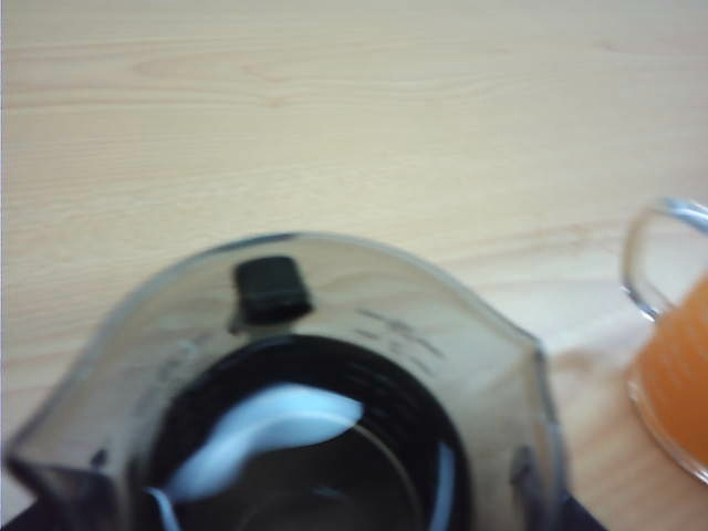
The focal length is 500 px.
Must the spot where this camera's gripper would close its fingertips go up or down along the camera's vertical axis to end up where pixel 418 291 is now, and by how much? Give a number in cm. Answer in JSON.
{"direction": "up", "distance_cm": 3.0}

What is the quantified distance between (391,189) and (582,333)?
3.42 inches

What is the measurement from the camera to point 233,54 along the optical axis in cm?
25.9

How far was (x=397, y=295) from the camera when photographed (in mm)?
164

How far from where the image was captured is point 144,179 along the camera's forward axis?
0.180m

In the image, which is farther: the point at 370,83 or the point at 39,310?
the point at 370,83

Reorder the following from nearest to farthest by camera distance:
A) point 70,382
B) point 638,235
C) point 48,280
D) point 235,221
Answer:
1. point 70,382
2. point 48,280
3. point 235,221
4. point 638,235

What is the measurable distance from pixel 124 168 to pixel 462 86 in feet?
0.585

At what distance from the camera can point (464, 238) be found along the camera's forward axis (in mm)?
184

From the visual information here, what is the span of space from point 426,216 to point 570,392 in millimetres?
80

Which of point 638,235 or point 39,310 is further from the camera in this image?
point 638,235

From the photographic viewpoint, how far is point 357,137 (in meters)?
0.222

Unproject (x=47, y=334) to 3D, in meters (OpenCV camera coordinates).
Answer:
(-0.082, 0.018, 0.130)

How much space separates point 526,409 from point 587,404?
1.8 cm

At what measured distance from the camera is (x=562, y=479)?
123 mm

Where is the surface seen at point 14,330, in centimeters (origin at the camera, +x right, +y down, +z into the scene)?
(-9.0, 1.6, 13.0)

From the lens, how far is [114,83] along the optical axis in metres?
0.222

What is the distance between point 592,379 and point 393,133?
13.5 centimetres

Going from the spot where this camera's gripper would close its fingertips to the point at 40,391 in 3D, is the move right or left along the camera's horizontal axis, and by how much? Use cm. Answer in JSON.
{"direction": "left", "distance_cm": 6.7}

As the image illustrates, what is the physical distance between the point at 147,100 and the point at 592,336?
19.8 cm

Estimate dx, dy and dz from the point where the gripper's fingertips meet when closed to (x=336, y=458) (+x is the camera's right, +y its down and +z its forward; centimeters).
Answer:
(0.3, 1.1, 3.3)

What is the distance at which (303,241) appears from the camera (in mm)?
171

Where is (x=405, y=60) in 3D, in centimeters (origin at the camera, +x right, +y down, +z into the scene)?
(2.4, -11.8, 28.7)

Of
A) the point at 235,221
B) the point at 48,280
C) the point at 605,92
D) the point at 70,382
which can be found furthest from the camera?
the point at 605,92

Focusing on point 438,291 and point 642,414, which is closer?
point 642,414

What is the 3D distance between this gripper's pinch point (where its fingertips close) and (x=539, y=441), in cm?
6.7

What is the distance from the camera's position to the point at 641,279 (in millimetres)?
183
